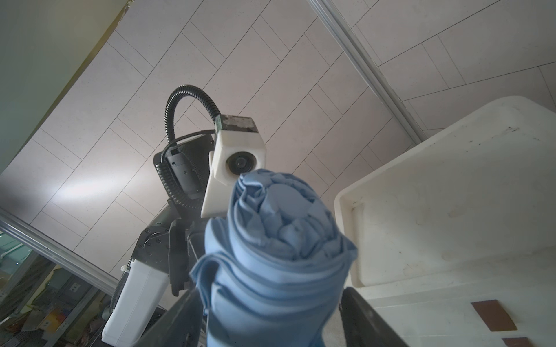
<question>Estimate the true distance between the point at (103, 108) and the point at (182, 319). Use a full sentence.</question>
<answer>The point at (103, 108) and the point at (182, 319) sit about 28.6 inches from each other.</answer>
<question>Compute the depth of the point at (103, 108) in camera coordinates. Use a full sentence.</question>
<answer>From the viewpoint of this photo, the point at (103, 108) is 22.6 inches away.</answer>
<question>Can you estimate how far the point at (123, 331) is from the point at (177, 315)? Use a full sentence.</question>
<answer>The distance separating the point at (177, 315) and the point at (123, 331) is roughly 13.3 inches.</answer>
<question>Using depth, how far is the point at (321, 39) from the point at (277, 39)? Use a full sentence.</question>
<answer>The actual distance between the point at (321, 39) and the point at (277, 39) is close to 5.3 inches.</answer>
